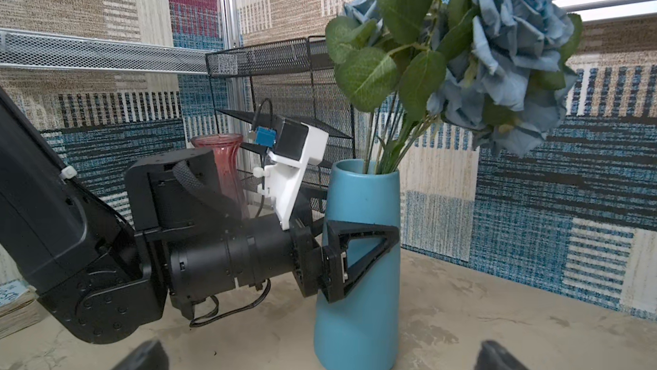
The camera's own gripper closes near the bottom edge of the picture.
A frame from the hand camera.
Compute the lateral displacement of the blue vase from the center of the fingertips. A rough figure will do.
39 mm right
How far away along the pointing direction is the blue vase from the gripper fingertips? A rough figure will do.
171 mm
